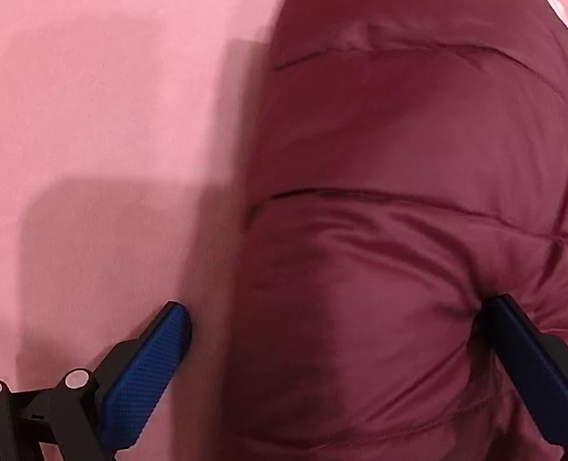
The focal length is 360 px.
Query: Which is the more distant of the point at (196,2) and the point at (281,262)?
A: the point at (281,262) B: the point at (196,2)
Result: B: the point at (196,2)
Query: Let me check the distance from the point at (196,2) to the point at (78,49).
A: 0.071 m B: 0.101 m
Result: A: 0.071 m
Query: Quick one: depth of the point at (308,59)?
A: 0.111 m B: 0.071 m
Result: A: 0.111 m
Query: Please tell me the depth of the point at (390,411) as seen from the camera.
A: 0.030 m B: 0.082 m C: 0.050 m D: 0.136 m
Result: B: 0.082 m
